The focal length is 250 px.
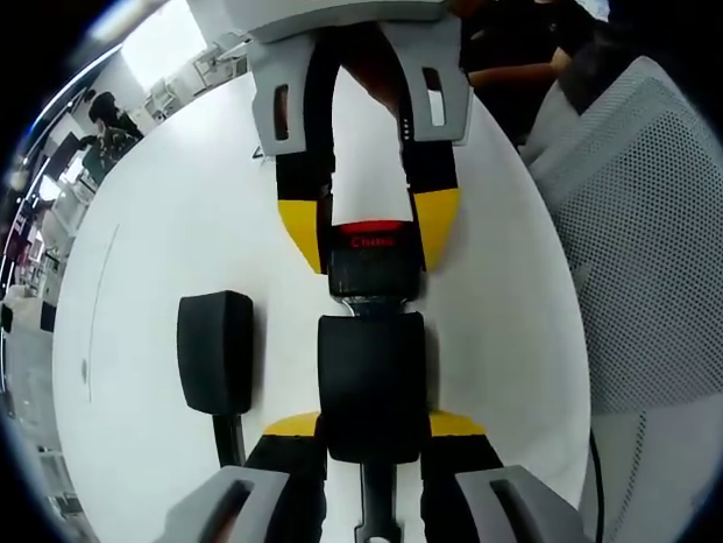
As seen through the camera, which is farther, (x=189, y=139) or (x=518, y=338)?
(x=189, y=139)

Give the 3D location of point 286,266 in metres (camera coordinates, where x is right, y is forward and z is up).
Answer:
(-0.050, 0.160, 0.004)

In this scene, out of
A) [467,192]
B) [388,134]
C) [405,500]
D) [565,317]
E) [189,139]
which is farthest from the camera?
[189,139]

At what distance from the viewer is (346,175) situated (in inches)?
7.24

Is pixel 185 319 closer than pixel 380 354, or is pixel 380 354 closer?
pixel 380 354

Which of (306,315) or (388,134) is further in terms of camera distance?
(388,134)

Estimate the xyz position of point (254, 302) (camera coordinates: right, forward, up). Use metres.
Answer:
(-0.072, 0.154, -0.020)

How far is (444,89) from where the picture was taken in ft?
0.255

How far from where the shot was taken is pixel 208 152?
248 millimetres

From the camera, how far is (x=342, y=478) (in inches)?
4.11

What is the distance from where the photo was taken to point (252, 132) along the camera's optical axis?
0.793 ft

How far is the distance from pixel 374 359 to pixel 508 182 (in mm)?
167

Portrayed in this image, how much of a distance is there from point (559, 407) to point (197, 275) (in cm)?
28.0

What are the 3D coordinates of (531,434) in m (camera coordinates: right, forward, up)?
(0.100, 0.096, -0.094)

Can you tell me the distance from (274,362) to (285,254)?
0.072 meters

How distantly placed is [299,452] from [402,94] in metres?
0.146

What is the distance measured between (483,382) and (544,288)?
7.4 cm

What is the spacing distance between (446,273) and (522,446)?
119 millimetres

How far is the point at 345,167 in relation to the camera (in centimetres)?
18.8

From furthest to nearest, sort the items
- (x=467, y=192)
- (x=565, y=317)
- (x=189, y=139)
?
1. (x=189, y=139)
2. (x=467, y=192)
3. (x=565, y=317)

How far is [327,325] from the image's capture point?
4.34 inches

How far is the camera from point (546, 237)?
141 millimetres

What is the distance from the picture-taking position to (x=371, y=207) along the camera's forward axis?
0.168 m
